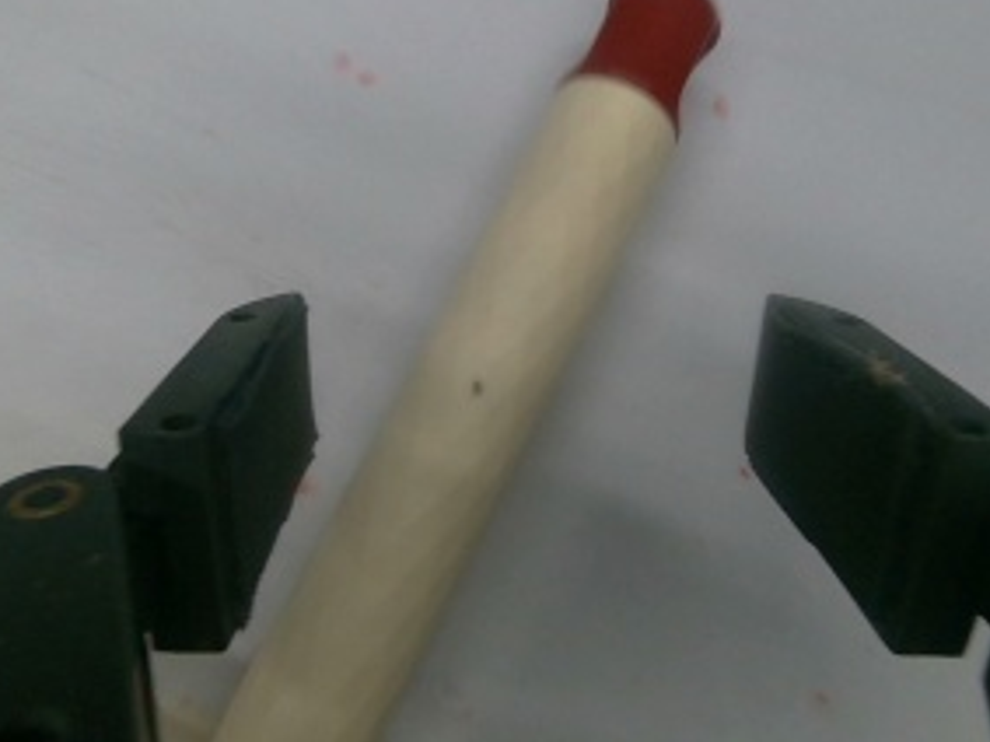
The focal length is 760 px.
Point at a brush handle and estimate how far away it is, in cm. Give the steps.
Pixel: (526, 334)
Edge pixels: (425, 347), (539, 408)
Size in the image = sqrt((539 - 425)**2 + (408 - 347)**2) = 129 px
Real size ~ 2.3 cm
Distance = focal length * real size / size in the image = 760 * 2.3 / 129 = 13.6 cm
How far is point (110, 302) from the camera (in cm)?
14.4
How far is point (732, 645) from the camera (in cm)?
12.9
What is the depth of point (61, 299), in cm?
14.4
